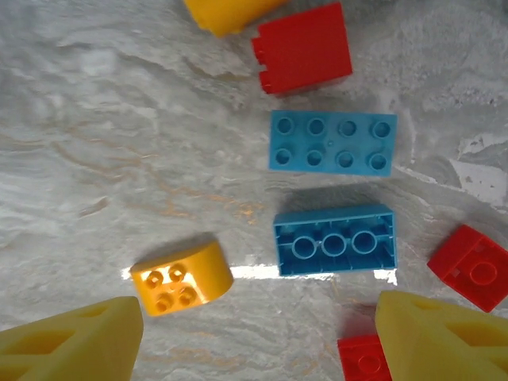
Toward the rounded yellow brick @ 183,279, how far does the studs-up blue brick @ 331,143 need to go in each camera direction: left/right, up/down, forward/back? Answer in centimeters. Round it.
8 centimeters to the left / 8 centimeters down / 3 centimeters forward.
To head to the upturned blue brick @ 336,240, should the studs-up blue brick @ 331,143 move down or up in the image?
Down.
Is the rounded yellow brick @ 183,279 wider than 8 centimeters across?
No.
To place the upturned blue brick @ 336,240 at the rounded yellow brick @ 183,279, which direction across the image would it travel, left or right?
Left.
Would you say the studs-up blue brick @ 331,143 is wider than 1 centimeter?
Yes.
